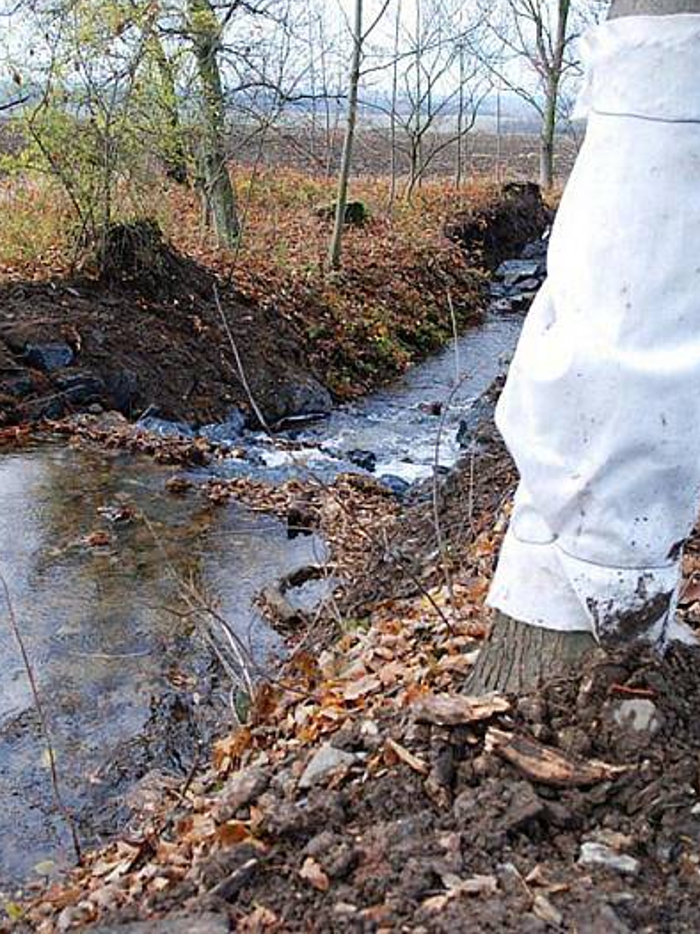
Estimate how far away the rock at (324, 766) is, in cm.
293.2
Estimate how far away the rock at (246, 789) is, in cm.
314.1
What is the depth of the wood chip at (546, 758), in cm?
246.5
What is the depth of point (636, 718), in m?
2.492
